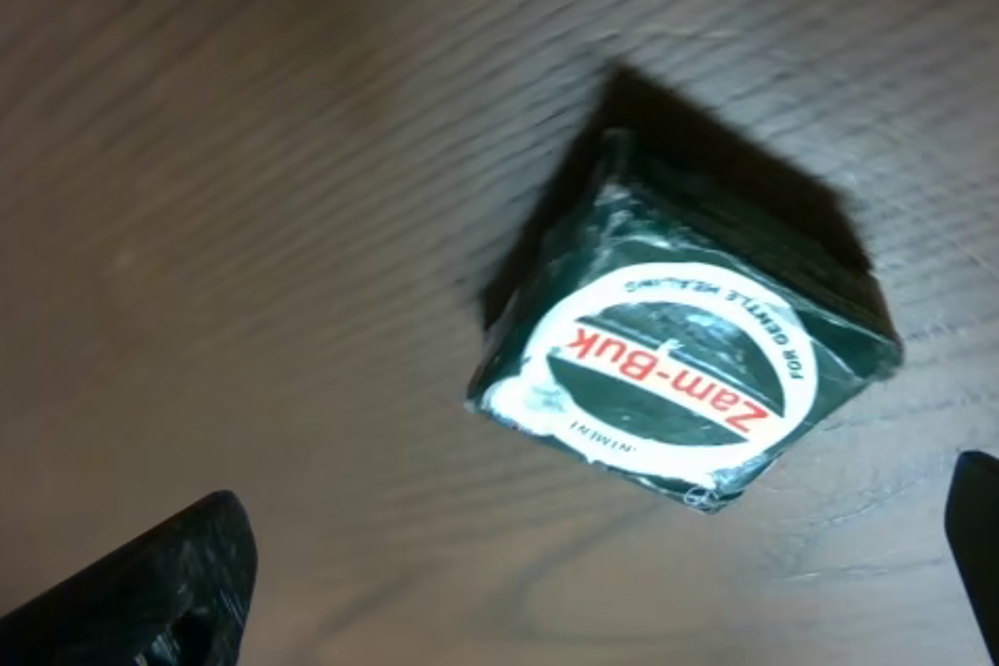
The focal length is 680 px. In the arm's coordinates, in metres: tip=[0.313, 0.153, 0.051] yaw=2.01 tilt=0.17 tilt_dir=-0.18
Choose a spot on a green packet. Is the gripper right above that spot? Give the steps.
Green packet: pixel (691, 333)
Spot straight below the gripper: (601, 358)
Error right in the picture ≈ 0.015 m
Error up in the picture ≈ 0.007 m
Picture right, in the arm's axes = (cos(yaw), sin(yaw)) = (cos(2.01), sin(2.01)) = (-0.425, 0.905)
Picture up, in the arm's axes = (-sin(yaw), cos(yaw)) = (-0.905, -0.425)
Move = error right · picture right + error up · picture up = 0.015 · (-0.425, 0.905) + 0.007 · (-0.905, -0.425) = (-0.013, 0.011) m
New position = tip + move = (0.313, 0.153) + (-0.013, 0.011) = (0.300, 0.164) m
Distance to move = √((-0.013)² + 0.011²) = 0.017 m
Lined up (within 0.02 m)? 0.017 < 0.02, so yes
